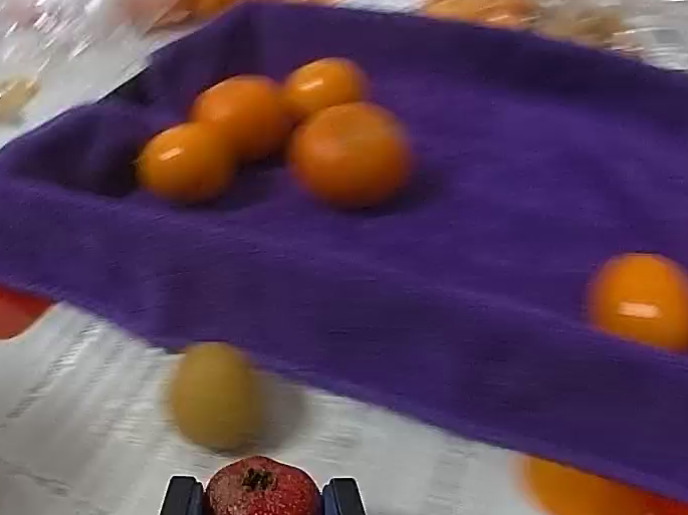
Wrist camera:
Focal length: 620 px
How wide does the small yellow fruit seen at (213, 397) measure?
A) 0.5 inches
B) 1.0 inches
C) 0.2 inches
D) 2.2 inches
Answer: B
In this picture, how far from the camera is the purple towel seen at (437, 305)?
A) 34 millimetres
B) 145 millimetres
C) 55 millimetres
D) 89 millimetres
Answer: B
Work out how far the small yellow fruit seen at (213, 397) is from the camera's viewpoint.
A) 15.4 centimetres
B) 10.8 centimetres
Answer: A
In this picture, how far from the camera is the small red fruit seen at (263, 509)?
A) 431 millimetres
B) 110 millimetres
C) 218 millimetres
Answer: B
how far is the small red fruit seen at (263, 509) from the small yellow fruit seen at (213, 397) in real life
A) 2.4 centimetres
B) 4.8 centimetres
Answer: B
